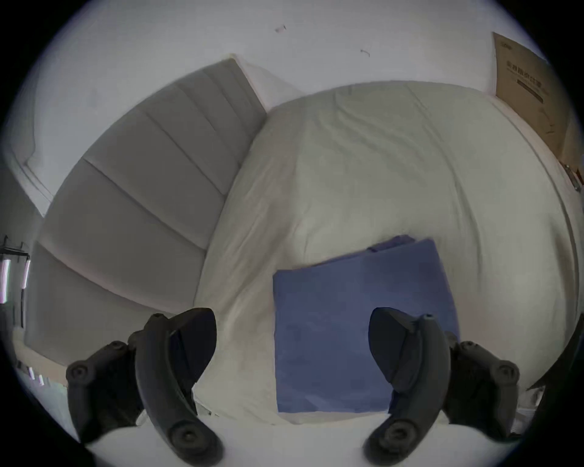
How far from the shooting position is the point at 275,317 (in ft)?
0.826

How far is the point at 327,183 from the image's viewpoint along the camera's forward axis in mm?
337

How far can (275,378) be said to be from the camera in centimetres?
20.0

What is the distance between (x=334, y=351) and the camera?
0.189m

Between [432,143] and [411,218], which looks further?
[432,143]

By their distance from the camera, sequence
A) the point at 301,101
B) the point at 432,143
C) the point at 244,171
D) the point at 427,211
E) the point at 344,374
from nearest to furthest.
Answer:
the point at 344,374, the point at 427,211, the point at 432,143, the point at 244,171, the point at 301,101

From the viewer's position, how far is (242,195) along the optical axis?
0.433 metres

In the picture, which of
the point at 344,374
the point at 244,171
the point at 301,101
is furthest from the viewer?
the point at 301,101

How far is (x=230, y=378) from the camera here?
220mm

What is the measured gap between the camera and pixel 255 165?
1.594 feet

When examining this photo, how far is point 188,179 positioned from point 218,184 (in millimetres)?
99

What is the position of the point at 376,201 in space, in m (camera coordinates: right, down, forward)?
(0.146, -0.057, 0.275)

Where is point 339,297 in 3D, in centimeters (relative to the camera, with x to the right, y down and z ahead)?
(6.6, 8.8, 22.3)

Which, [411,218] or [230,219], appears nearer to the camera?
[411,218]

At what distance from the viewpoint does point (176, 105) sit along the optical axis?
0.947 feet

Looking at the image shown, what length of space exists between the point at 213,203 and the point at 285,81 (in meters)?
0.758

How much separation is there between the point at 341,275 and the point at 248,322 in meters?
0.172

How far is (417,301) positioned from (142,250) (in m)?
0.436

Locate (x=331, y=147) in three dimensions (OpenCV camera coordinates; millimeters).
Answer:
(99, -217, 391)

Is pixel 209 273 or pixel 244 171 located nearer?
pixel 209 273

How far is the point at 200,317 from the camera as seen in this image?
81 mm

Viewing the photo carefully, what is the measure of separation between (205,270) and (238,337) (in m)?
0.175

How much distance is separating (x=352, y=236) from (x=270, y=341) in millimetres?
210
